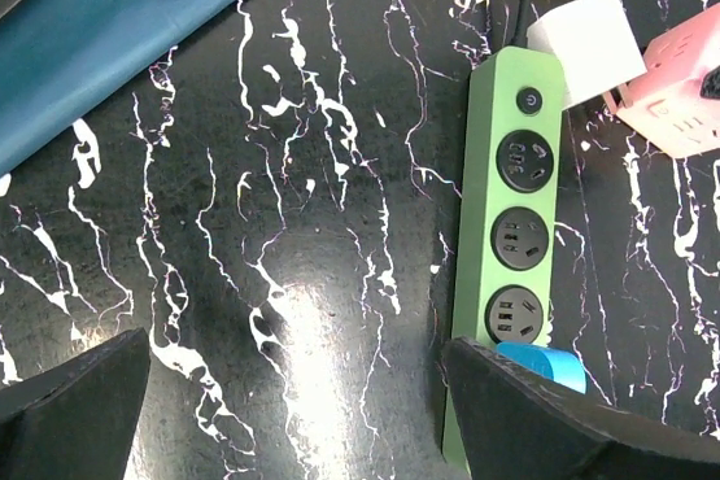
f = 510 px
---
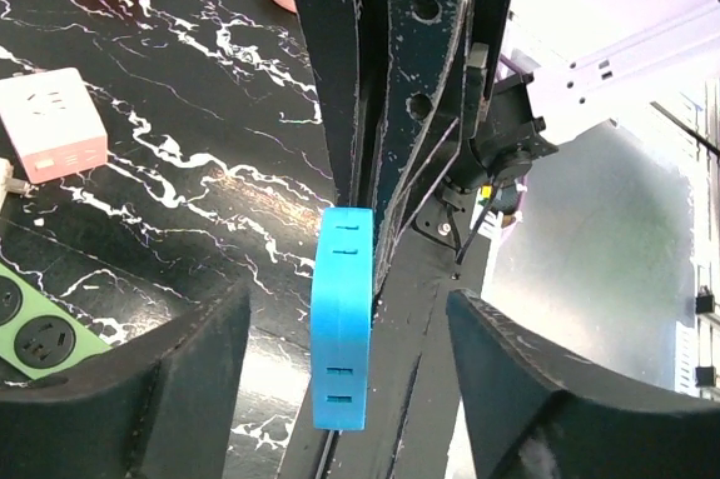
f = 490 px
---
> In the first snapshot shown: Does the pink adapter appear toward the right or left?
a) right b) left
a) right
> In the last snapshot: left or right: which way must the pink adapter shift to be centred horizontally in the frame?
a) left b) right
b) right
